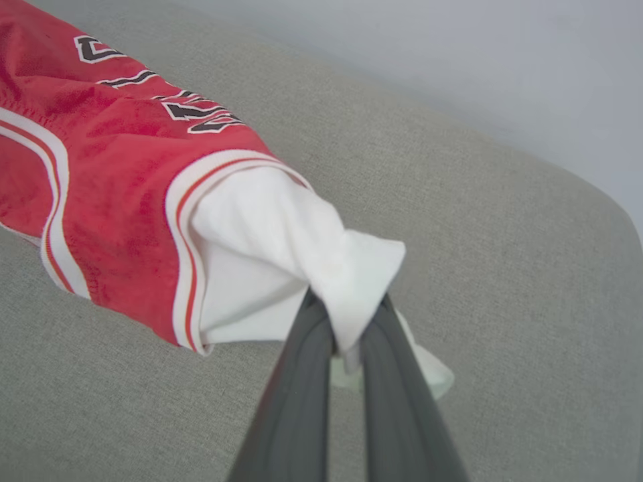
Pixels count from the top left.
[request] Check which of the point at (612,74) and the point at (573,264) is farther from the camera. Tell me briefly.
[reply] It's the point at (612,74).
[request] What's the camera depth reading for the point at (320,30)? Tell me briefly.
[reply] Somewhere near 54.9 cm.
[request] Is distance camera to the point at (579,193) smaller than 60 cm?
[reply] Yes
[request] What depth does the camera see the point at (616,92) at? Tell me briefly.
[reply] Roughly 40.7 cm.
